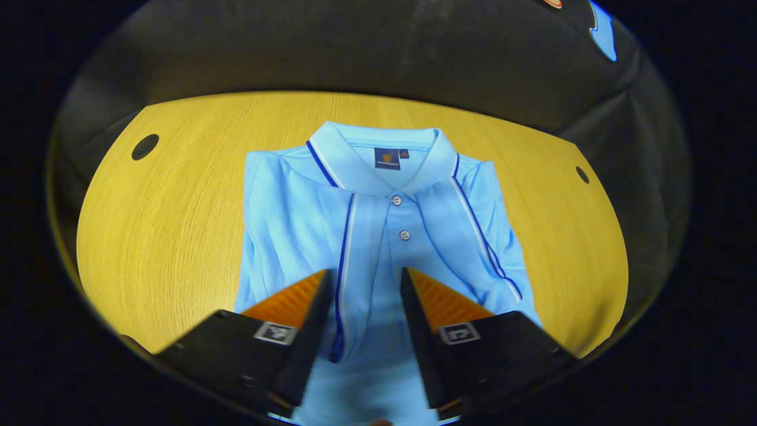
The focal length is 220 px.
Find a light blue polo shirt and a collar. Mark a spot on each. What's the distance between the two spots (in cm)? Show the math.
Light blue polo shirt: at (370, 204), depth ≈ 16.5 cm
Collar: at (349, 173), depth ≈ 18.6 cm
Difference in the image plane ≈ 3.3 cm
Depth difference = 18.6 - 16.5 = 2.1 cm
Distance = √(difference in the image plane² + depth difference²) = √(3.3² + 2.1²) = 3.9 cm
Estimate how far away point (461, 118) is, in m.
0.298
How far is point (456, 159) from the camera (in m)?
0.211
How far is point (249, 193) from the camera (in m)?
0.156
